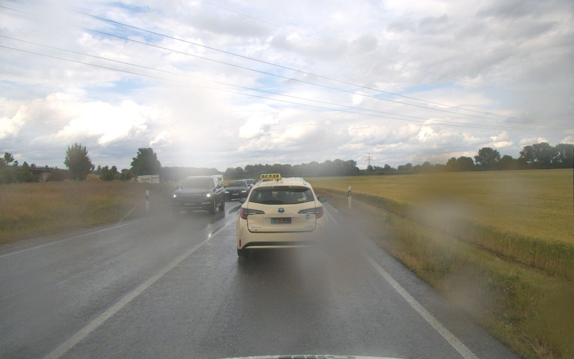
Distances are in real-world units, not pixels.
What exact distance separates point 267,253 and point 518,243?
780 centimetres

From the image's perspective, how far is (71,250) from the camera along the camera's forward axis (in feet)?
34.6

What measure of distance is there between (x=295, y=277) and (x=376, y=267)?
4.66 feet

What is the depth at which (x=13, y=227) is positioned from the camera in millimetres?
16062

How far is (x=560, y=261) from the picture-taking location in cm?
1088

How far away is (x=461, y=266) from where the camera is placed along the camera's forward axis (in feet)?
26.4

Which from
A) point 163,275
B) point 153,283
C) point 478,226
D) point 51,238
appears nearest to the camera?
point 153,283

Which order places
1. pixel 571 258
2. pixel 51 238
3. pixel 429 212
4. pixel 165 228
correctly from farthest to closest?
pixel 429 212 → pixel 165 228 → pixel 51 238 → pixel 571 258

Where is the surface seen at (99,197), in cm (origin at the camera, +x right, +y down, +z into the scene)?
(-1157, 120, 2898)

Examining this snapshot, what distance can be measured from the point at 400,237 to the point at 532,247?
3645mm

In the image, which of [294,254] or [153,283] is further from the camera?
[294,254]

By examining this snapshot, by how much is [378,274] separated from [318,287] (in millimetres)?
1231

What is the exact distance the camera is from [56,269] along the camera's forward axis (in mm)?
8280

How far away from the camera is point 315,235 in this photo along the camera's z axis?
330 inches

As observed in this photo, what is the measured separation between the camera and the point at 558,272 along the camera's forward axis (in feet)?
34.9

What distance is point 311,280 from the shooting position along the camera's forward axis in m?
8.28

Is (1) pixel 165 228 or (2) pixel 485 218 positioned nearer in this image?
(1) pixel 165 228

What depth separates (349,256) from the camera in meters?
8.87

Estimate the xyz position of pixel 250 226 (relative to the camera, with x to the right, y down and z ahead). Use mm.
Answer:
(-721, 825, 8383)

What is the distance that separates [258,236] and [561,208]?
22271mm

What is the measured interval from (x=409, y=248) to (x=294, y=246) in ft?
9.11

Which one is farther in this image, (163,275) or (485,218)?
(485,218)

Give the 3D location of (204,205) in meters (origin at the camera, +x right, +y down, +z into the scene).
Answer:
(-3.85, 1.20, 21.27)
